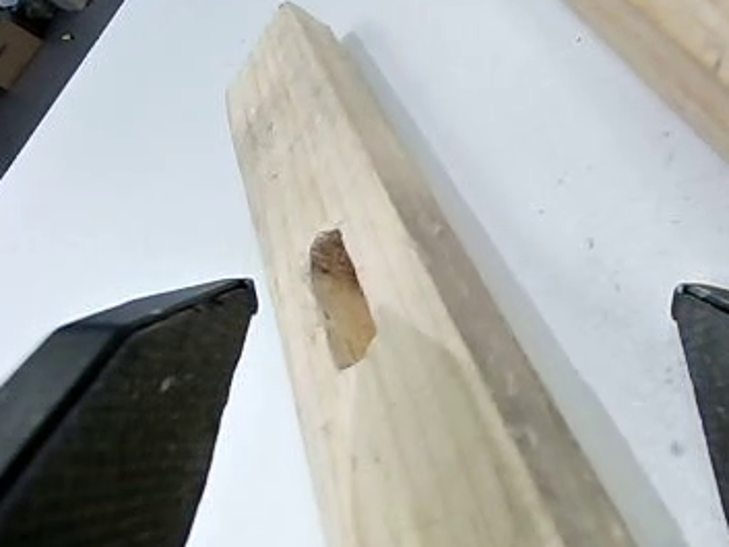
the camera and the spot at pixel <504, 58> less than 9.3 centimetres apart?
Answer:
No
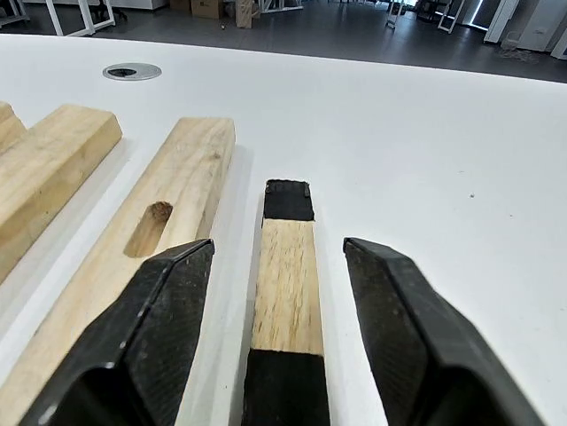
the camera and the spot at pixel <471, 192> less than 30 centimetres apart?
Answer:
Yes
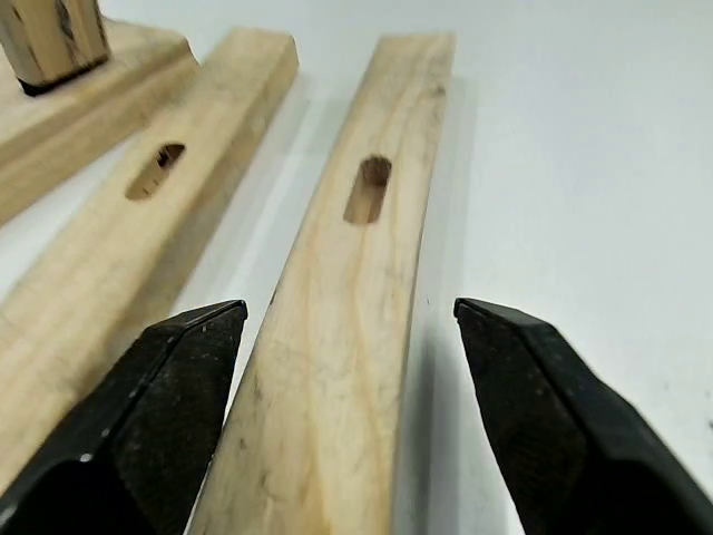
the camera and the spot at pixel <68, 251> less than 18 centimetres apart?
Answer:
Yes
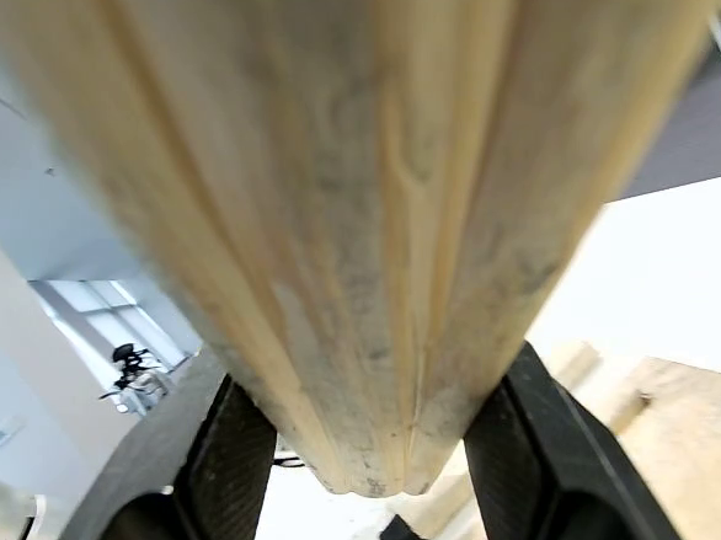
the camera and the spot at pixel <473, 361> less than 13 centimetres apart?
Answer:
Yes
